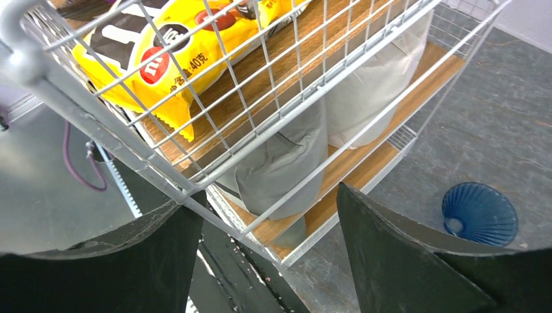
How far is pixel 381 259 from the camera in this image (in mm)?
87

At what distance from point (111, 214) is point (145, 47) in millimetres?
536

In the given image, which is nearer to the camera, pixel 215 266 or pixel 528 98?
pixel 215 266

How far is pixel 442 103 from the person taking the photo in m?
0.56

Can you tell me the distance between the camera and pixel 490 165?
0.49m

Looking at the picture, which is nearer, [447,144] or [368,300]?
[368,300]

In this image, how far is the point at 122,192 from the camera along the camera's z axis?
57.5 cm

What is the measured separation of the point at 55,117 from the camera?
0.70 metres

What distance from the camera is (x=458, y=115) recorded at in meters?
0.54

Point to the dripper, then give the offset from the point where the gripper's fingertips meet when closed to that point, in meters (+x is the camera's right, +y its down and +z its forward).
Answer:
(480, 213), offset (0.314, 0.068, 0.272)

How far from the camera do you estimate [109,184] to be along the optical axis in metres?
0.59

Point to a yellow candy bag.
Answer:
(163, 59)

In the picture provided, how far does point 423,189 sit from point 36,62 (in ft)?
1.77

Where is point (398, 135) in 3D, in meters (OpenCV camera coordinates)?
(0.238, -0.042, 0.540)

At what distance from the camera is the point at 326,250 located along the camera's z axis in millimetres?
472

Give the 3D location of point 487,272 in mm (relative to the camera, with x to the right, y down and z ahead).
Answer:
(36, 20, 47)

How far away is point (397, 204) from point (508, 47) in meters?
0.44

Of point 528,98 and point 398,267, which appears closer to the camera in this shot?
point 398,267

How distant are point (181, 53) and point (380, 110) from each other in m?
0.16
